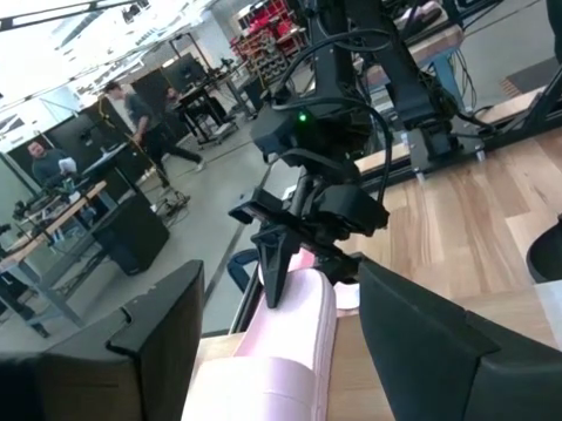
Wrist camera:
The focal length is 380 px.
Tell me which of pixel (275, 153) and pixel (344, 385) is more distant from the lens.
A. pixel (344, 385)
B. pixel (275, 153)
B
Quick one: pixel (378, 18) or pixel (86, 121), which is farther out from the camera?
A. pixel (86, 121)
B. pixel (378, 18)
A
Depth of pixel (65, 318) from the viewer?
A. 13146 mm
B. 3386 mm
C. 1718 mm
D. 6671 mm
B
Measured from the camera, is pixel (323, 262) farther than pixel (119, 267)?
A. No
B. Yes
A
